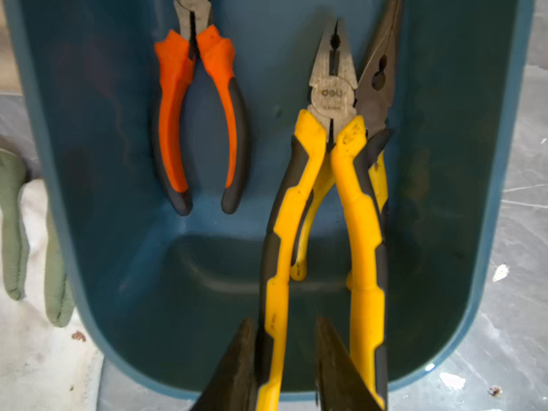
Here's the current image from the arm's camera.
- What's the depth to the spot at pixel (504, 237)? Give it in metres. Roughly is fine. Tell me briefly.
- 0.15 m from the camera.
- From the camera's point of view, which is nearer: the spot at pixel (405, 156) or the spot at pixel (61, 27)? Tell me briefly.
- The spot at pixel (61, 27), by the look of it.
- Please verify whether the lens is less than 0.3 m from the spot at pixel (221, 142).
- Yes.
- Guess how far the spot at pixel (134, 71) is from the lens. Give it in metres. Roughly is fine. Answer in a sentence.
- The spot at pixel (134, 71) sits about 0.11 m away.
